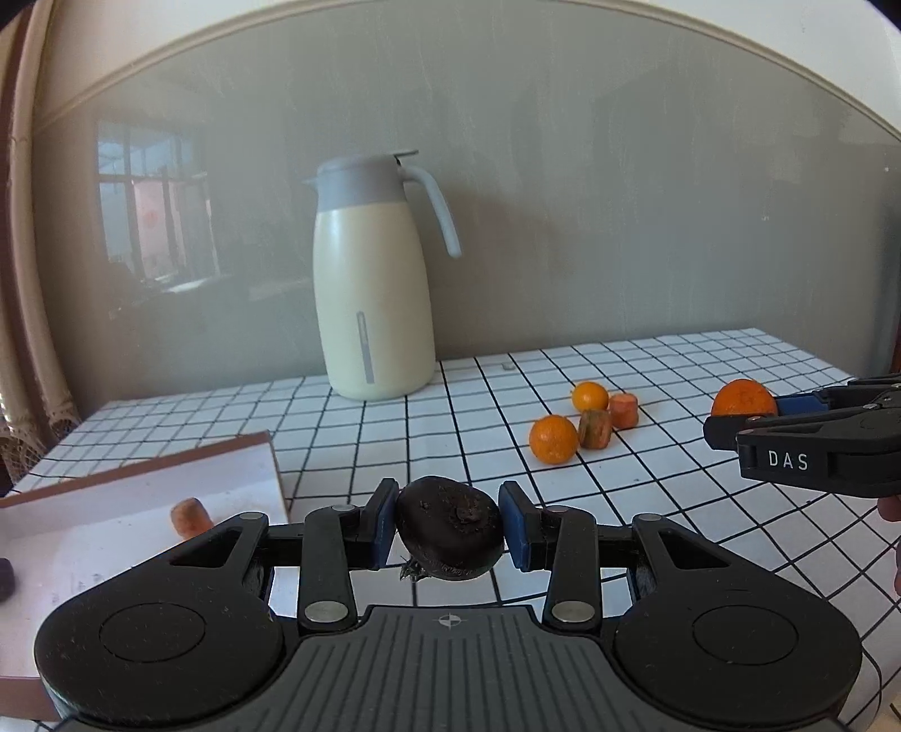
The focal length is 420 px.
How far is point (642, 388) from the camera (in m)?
0.45
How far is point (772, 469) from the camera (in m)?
0.12
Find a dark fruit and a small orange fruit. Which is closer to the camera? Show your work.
Dark fruit: at (449, 525), depth ~ 12.4 cm
Small orange fruit: at (589, 394), depth ~ 39.4 cm
Depths: 12.4 < 39.4
Closer to the camera: dark fruit
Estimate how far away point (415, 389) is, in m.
0.49
